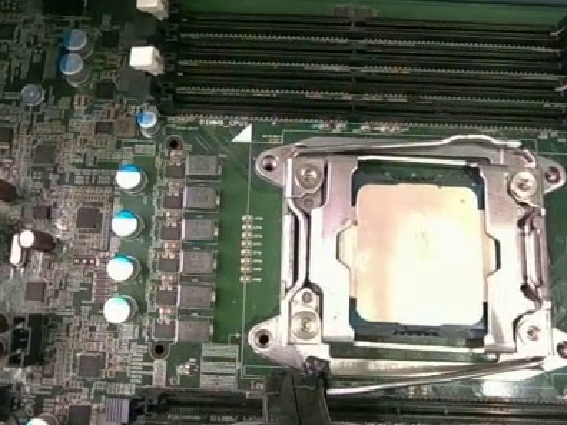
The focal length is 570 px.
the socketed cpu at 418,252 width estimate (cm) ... 4.5
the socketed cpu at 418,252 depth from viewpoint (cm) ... 17.7
